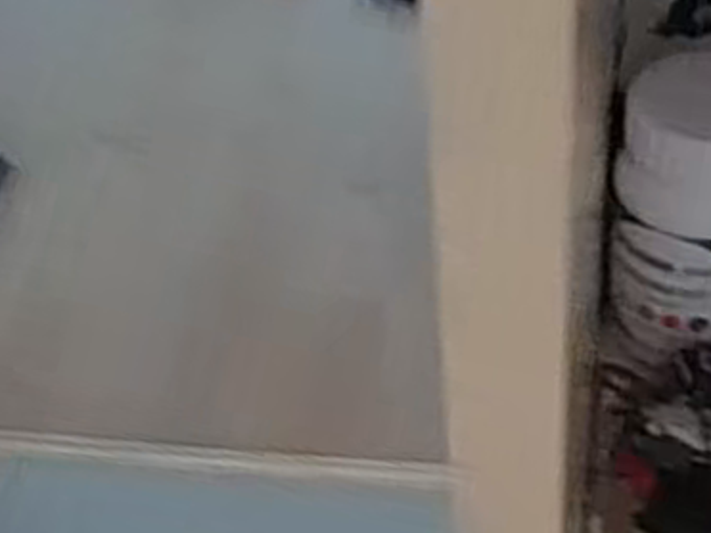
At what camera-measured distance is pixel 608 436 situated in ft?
1.61

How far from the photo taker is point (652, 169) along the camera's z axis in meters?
0.47

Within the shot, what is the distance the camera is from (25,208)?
7.412 ft

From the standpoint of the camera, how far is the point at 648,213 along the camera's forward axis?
47.4 centimetres

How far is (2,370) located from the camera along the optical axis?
7.430ft

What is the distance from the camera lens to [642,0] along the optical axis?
565mm

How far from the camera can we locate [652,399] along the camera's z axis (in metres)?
0.48

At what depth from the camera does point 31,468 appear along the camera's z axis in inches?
65.17

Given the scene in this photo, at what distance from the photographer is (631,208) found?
0.47 metres
